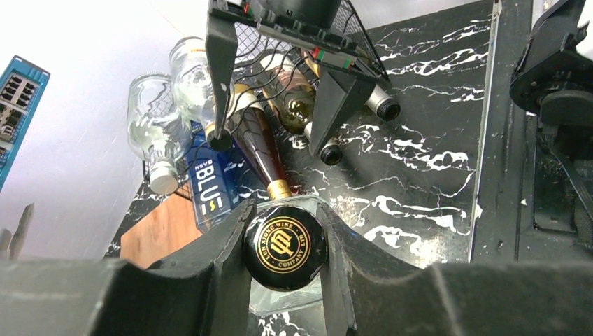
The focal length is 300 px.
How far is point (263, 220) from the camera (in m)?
0.112
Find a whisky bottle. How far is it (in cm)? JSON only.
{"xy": [293, 104], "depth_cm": 45.3}
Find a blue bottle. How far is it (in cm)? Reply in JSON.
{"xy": [212, 185], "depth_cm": 46.1}
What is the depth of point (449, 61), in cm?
42.5
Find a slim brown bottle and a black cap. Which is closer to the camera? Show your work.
Slim brown bottle: at (252, 136), depth ≈ 48.4 cm
Black cap: at (284, 244), depth ≈ 10.7 cm
Depths: 10.7 < 48.4
Answer: black cap
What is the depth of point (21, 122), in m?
0.346
